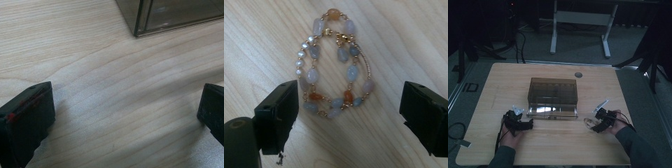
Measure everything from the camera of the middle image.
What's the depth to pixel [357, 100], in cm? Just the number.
11.8

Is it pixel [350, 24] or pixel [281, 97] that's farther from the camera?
pixel [350, 24]

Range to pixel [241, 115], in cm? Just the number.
11.5

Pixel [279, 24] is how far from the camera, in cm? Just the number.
11.5

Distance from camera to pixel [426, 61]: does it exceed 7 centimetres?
Yep.

